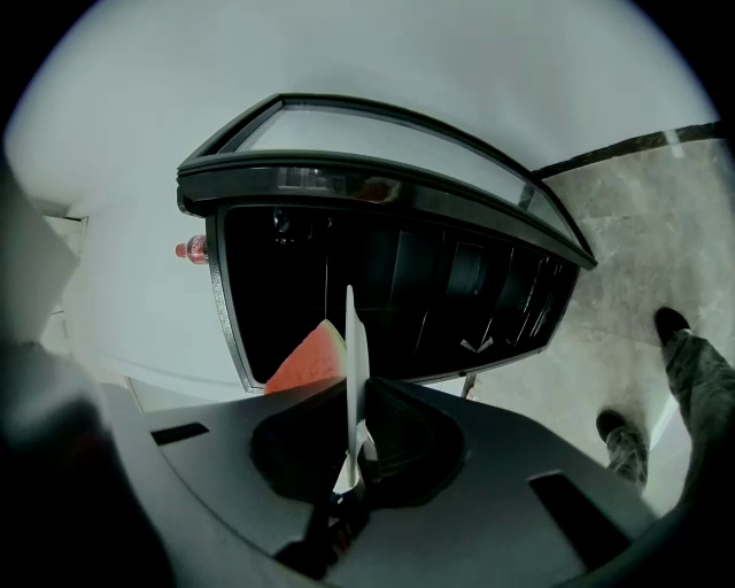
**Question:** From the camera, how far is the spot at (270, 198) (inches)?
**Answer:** About 7 inches.

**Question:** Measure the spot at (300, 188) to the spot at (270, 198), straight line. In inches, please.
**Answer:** About 2 inches.

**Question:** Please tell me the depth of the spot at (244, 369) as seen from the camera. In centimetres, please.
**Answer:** About 28 centimetres.

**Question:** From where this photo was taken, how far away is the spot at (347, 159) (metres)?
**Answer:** About 0.16 metres.

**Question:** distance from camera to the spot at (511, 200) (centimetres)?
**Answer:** About 56 centimetres.

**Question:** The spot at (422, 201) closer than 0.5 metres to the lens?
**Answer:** Yes.

